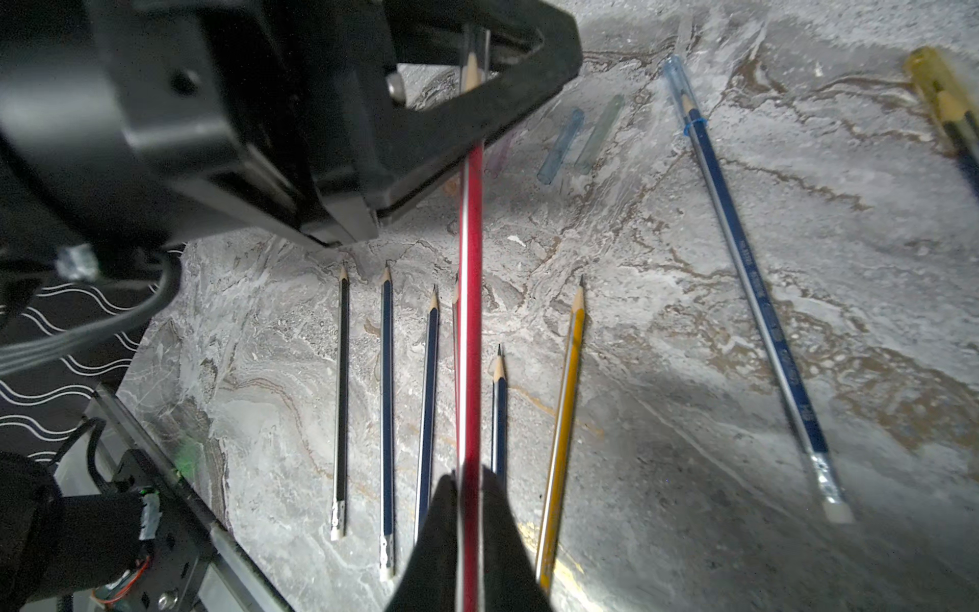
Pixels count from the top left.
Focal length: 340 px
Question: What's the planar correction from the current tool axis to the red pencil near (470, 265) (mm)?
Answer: Left by 2 millimetres / up by 54 millimetres

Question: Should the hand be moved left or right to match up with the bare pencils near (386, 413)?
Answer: Left

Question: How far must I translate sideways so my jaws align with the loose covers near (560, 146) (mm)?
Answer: Right by 54 millimetres

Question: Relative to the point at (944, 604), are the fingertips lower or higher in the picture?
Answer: Higher

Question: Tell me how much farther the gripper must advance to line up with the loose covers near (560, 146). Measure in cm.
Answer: 18.1 centimetres

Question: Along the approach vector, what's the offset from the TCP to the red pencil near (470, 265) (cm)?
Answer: 2.3 centimetres

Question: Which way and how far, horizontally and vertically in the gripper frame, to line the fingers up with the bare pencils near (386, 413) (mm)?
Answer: Left by 58 millimetres / down by 72 millimetres

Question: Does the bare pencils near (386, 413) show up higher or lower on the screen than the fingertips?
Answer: Higher

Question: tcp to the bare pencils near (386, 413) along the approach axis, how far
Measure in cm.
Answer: 10.4 centimetres

